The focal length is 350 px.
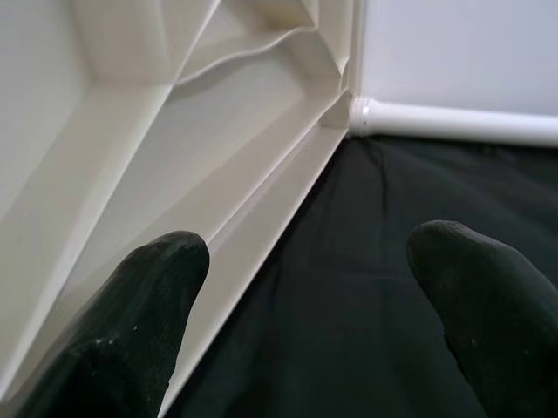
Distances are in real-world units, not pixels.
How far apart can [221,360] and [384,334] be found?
0.101 m

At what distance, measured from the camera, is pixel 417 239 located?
0.098 metres

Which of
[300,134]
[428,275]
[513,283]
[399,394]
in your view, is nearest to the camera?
[513,283]

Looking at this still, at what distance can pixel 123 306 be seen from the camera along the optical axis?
0.206ft

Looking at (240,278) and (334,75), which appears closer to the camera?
(240,278)

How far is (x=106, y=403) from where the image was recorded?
57 millimetres

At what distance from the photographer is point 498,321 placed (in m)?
0.065

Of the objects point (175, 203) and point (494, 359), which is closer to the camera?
point (494, 359)

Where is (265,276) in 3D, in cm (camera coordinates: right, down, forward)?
(-1.0, 5.0, 24.9)

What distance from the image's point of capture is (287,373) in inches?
7.87

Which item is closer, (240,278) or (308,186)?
(240,278)

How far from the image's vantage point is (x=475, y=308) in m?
0.071

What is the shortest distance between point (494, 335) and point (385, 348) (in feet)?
0.519

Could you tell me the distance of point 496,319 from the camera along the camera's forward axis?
66 mm

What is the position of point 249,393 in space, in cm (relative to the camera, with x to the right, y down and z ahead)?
(-1.6, 10.1, 18.8)

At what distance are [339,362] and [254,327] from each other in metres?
0.055

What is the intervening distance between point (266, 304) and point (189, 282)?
6.08 inches

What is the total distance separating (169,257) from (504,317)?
0.067m

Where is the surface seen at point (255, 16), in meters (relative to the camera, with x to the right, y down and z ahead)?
(-0.015, -0.118, 0.220)

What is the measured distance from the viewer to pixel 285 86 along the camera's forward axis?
28.7cm

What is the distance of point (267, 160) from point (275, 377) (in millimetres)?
136

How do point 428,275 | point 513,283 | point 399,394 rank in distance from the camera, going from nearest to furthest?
point 513,283, point 428,275, point 399,394

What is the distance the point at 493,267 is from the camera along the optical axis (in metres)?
0.068
